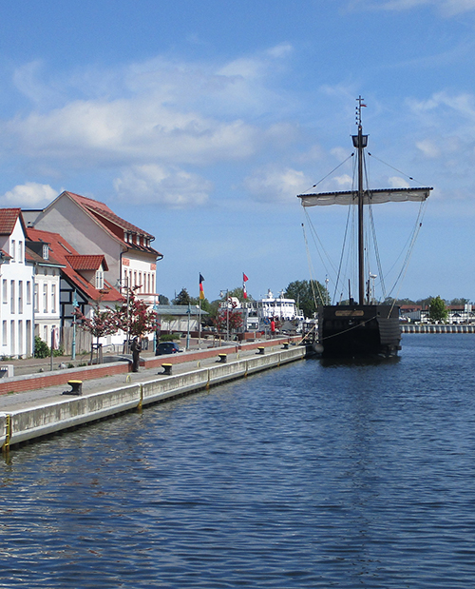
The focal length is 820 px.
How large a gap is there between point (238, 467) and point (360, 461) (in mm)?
3504

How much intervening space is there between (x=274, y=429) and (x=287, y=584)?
1582 cm

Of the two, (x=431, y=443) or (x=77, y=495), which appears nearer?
(x=77, y=495)

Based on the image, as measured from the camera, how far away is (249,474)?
65.0 ft

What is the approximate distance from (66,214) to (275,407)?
4125cm

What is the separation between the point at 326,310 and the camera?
2699 inches

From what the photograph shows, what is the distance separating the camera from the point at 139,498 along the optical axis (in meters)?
17.2

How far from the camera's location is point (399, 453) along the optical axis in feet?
75.7

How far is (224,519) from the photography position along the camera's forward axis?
15.5 meters

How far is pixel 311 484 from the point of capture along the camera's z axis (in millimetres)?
18719

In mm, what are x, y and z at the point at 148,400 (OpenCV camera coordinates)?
(-3625, 4303, 33656)

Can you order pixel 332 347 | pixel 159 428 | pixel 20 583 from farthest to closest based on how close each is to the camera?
pixel 332 347
pixel 159 428
pixel 20 583

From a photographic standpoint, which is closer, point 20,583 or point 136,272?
point 20,583

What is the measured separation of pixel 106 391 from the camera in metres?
29.1

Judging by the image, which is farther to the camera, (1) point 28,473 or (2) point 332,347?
(2) point 332,347

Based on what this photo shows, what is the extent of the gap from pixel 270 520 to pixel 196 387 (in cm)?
2564

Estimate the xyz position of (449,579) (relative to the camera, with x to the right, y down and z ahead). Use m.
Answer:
(3.18, 4.26, 12.34)

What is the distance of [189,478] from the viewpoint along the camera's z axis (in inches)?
757

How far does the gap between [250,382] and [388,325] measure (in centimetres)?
2430

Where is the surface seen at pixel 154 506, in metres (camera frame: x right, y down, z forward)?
(-1.67, 4.25, 16.55)

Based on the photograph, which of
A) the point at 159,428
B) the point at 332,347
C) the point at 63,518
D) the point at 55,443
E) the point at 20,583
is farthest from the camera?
the point at 332,347

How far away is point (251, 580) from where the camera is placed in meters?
12.2

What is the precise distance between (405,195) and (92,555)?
66972mm
